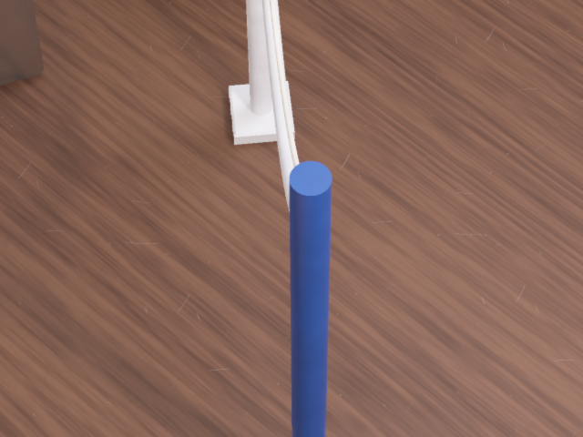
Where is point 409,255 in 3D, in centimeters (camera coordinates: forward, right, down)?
(150.5, 10.0, 3.1)

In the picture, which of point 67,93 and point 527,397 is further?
point 67,93

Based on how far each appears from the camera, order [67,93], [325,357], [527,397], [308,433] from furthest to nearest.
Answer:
[67,93], [527,397], [308,433], [325,357]

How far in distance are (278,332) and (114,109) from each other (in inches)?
10.82

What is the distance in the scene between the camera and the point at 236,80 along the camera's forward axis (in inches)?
63.45

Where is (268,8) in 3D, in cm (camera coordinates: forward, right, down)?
(126.9, -1.7, -15.0)

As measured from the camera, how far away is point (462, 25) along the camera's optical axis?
164.6 centimetres

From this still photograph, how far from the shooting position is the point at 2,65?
5.182ft

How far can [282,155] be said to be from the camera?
1.221 meters

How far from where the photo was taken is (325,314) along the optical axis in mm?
1121

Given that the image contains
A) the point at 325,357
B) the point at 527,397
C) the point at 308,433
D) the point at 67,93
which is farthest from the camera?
the point at 67,93

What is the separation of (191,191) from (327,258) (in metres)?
0.489

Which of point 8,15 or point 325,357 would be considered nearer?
point 325,357

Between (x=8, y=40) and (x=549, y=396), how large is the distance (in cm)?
55.6

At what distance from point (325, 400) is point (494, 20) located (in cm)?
55.4

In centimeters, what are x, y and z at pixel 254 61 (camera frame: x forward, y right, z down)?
(150.8, -3.1, -13.3)

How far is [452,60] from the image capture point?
1.623m

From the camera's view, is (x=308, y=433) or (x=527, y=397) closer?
(x=308, y=433)

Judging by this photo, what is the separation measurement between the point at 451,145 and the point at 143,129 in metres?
0.273

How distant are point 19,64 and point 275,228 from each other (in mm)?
280

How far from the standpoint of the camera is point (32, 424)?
1.417m

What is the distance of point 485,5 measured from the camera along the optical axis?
1661mm

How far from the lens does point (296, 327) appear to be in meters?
1.130
